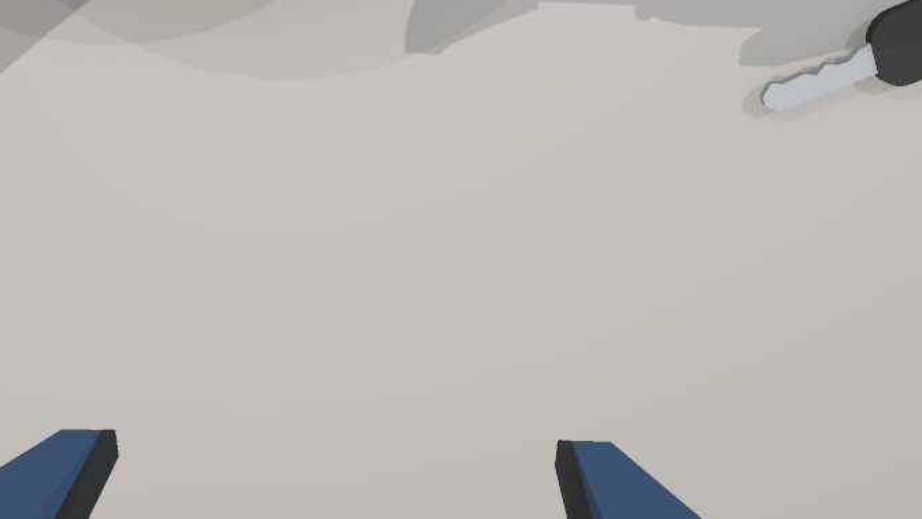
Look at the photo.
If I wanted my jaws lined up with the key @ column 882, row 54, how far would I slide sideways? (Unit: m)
0.133m to the right

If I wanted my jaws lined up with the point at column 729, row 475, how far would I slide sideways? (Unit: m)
0.116m to the right

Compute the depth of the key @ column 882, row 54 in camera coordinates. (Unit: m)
0.214m

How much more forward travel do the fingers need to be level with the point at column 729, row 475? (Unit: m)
0.101m

